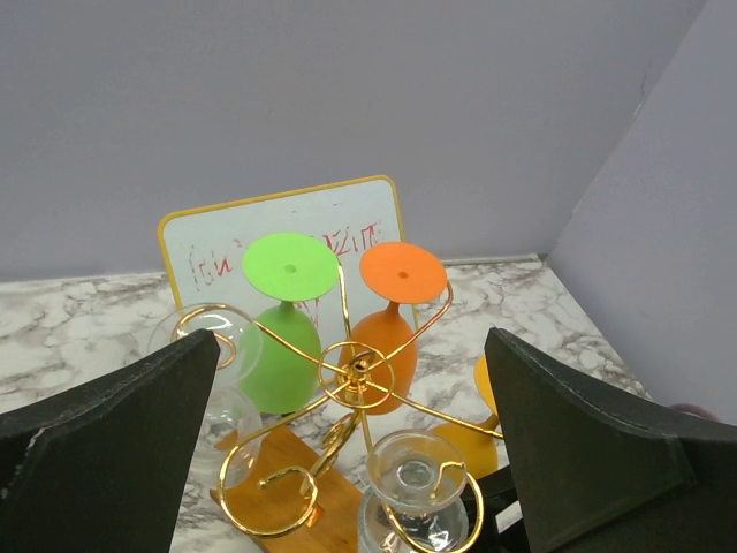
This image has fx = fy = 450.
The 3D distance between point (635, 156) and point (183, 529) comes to 0.95 m.
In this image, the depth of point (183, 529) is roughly 0.51 m.
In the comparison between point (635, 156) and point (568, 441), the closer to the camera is point (568, 441).
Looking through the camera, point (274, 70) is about 0.60 m away.
